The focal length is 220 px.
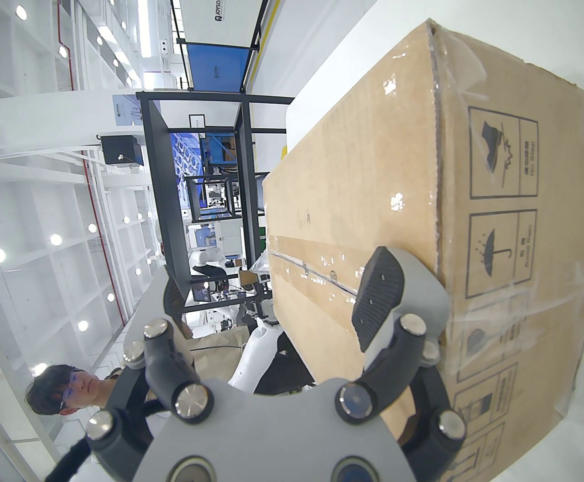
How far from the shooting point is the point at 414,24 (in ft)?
0.75

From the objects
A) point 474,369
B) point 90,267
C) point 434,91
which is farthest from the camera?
point 90,267

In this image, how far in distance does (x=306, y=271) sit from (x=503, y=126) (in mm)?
175

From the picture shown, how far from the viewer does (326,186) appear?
0.15 m

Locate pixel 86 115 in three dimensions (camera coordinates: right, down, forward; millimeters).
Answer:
(-2614, -1724, 2683)

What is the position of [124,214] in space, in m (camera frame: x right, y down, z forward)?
(-3.564, -0.678, 4.788)

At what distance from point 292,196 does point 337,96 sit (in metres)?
0.32

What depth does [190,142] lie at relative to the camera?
3.28m

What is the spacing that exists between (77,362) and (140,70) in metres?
5.53

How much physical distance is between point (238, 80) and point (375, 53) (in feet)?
12.85

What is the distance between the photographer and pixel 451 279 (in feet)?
0.27

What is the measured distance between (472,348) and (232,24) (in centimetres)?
369.4

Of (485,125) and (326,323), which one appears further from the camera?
(326,323)

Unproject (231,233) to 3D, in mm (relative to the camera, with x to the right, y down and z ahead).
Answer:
(-916, -167, 3672)

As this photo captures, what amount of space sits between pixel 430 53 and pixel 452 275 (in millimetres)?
80

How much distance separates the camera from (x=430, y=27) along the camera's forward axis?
0.07 m

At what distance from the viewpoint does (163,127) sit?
85.2 cm

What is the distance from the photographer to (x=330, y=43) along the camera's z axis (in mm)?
1453

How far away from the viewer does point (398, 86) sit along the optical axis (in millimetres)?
84

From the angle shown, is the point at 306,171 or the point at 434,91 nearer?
the point at 434,91

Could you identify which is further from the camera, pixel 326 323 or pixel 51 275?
pixel 51 275

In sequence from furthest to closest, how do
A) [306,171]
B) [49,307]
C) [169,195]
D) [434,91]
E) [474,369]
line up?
1. [49,307]
2. [169,195]
3. [306,171]
4. [474,369]
5. [434,91]

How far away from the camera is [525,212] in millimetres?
87
